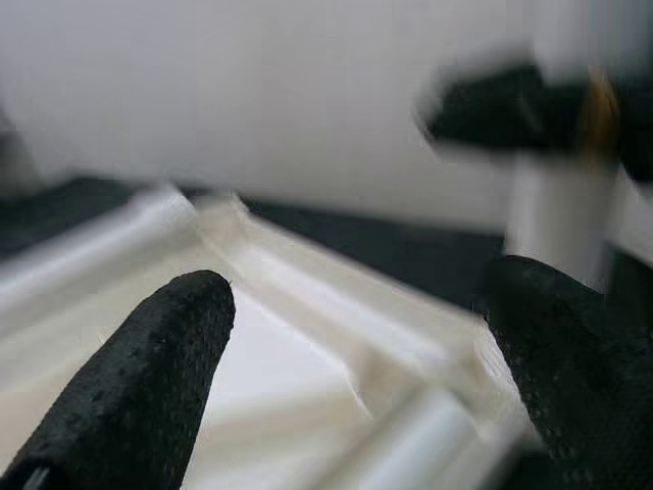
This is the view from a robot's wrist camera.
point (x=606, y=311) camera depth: 70 mm.
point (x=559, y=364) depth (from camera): 71 mm.
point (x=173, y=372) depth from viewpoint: 68 mm.
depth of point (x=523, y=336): 82 mm.
